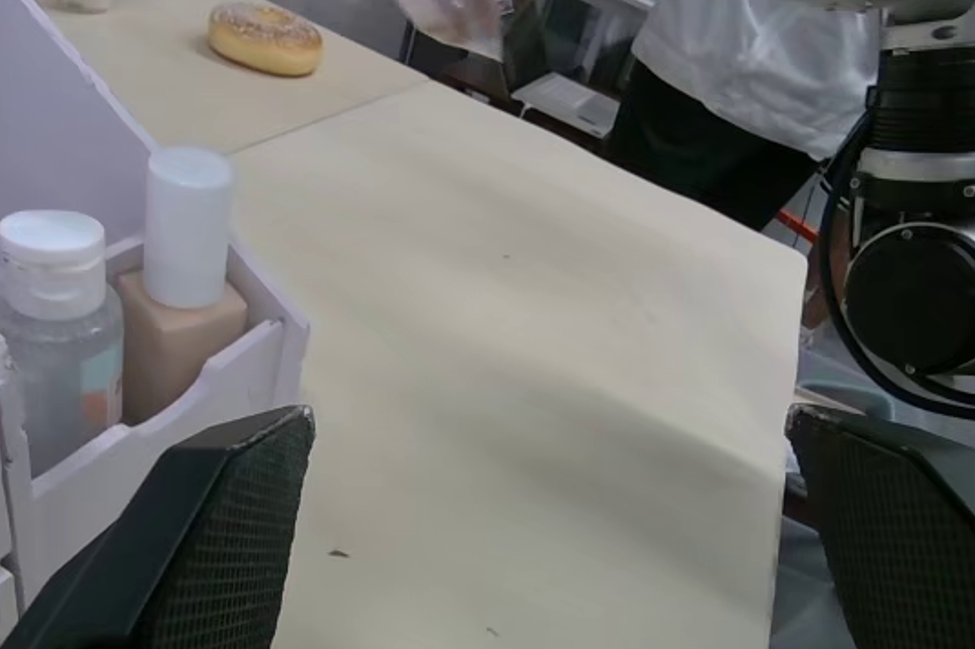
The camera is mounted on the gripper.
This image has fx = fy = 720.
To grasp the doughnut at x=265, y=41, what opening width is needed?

8.9 cm

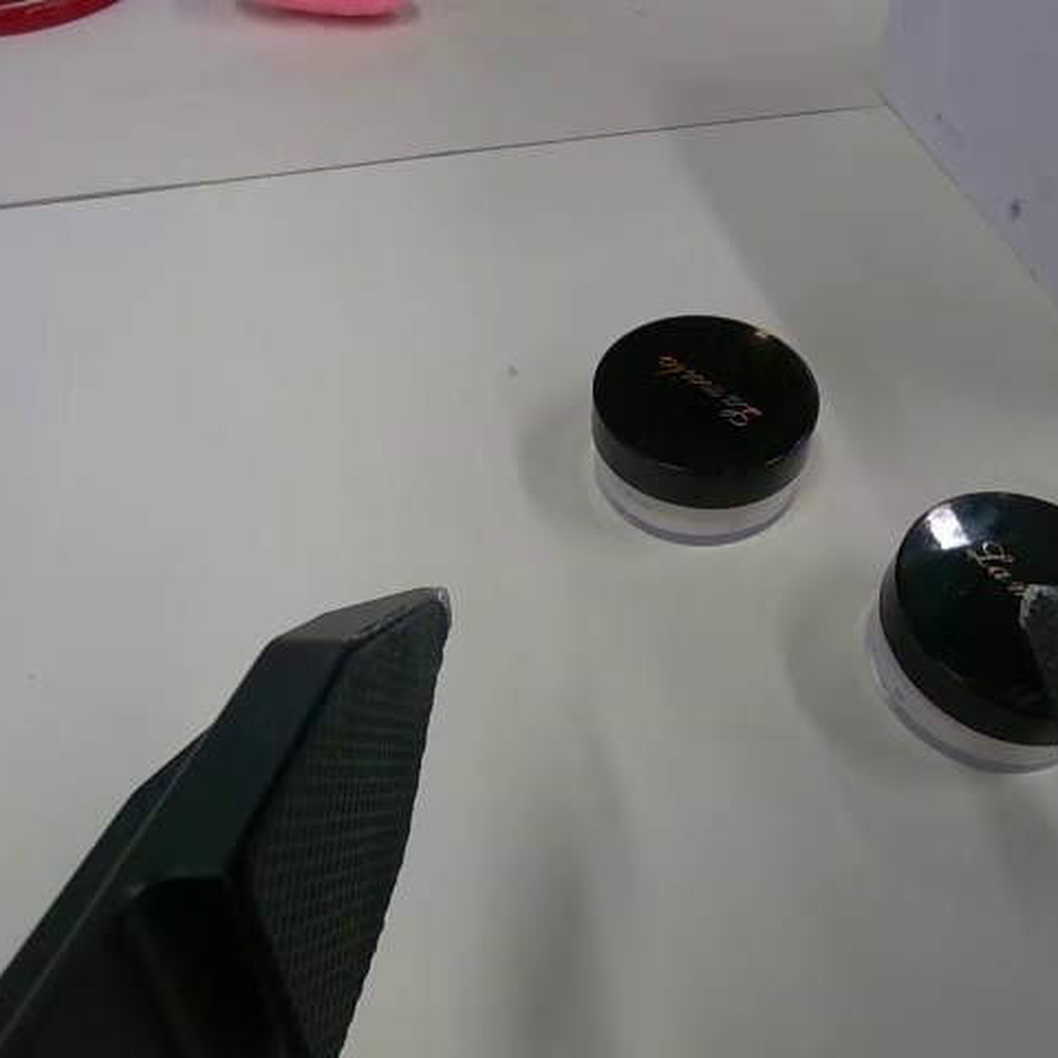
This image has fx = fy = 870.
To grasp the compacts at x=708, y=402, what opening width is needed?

5.0 cm

